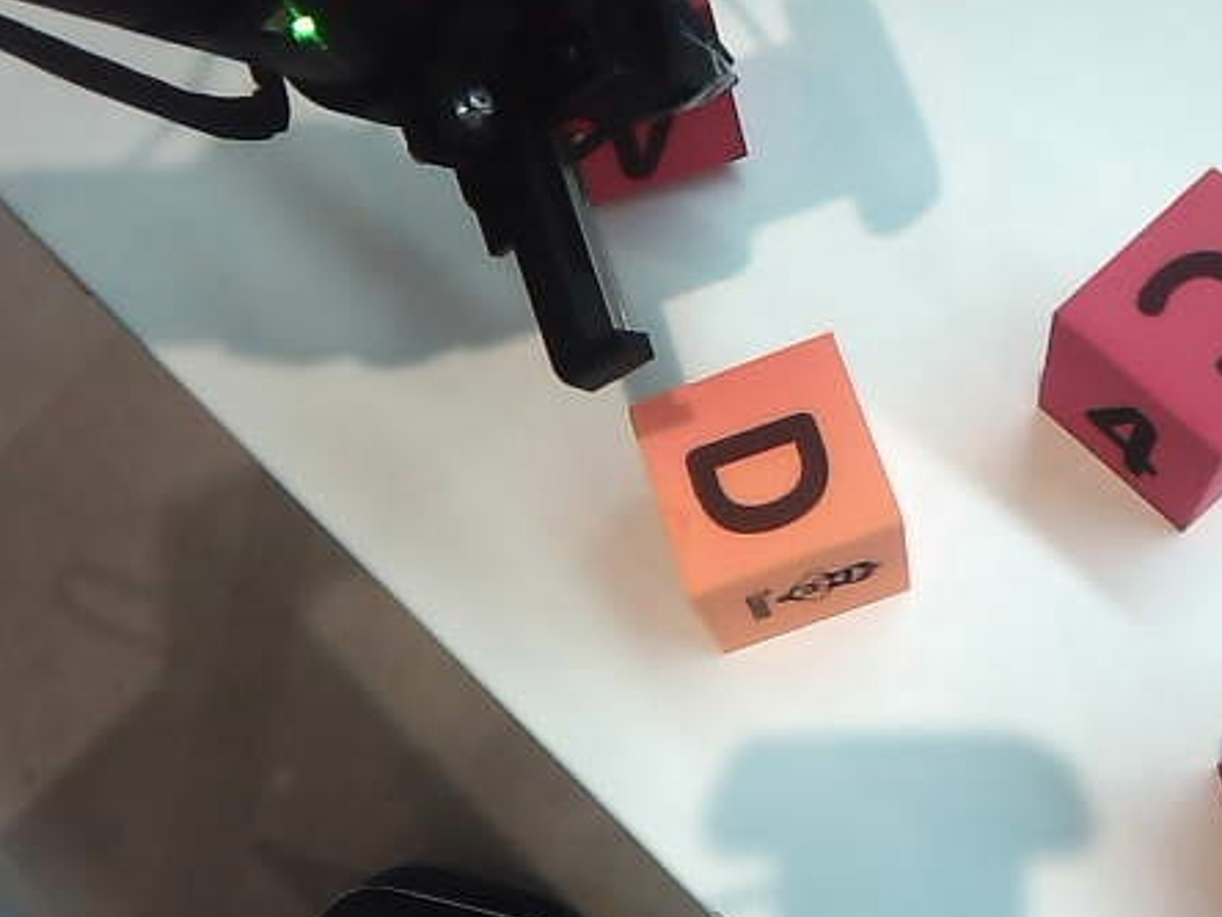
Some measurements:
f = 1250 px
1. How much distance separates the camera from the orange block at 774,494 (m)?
Roughly 0.279 m from the viewpoint.
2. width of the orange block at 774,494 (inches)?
Best guess: 1.9 in.
